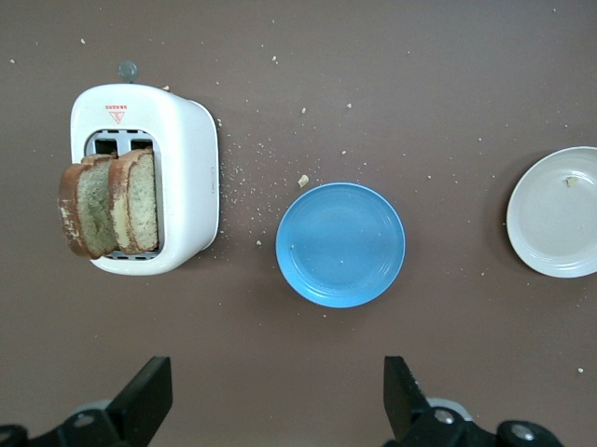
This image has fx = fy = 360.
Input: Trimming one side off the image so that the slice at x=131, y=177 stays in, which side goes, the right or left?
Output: right
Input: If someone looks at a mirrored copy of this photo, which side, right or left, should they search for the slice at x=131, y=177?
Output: right
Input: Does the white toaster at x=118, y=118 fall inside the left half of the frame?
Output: yes
